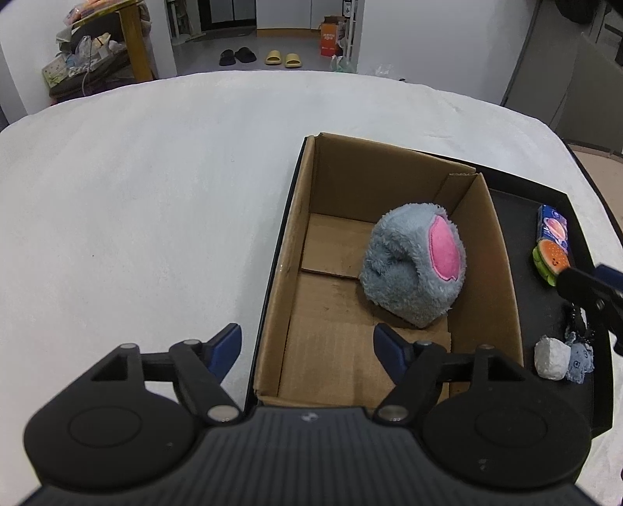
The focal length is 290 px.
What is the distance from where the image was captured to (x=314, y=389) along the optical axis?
0.184 metres

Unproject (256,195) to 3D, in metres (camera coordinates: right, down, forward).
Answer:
(-0.054, -0.064, 0.299)

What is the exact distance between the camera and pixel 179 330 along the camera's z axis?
0.705 feet

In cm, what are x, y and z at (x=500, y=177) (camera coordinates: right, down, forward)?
(23.8, -9.8, 29.4)

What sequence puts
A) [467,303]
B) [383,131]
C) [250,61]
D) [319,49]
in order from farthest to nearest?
1. [319,49]
2. [250,61]
3. [383,131]
4. [467,303]

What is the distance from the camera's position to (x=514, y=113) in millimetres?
469

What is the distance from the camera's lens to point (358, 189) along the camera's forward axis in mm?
234

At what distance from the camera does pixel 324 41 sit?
148.6 cm

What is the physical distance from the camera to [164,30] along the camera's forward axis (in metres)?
1.052

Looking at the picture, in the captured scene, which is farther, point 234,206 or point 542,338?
point 234,206

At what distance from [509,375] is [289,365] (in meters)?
0.149

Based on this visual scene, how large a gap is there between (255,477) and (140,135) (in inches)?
18.95

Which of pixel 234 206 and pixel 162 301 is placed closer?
pixel 162 301

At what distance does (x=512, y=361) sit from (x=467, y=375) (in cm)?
1.7

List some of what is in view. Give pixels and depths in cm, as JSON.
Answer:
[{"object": "cardboard box", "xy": [502, 249], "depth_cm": 15.9}, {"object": "blue printed packet", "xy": [551, 228], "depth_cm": 25.8}, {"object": "white cloth-covered table", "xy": [156, 195], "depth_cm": 30.0}, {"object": "burger-shaped squishy toy", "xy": [549, 261], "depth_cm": 22.7}]

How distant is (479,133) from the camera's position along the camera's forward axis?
1.327 ft

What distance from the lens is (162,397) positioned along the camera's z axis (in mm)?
58

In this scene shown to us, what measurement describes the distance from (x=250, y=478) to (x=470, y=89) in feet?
5.459
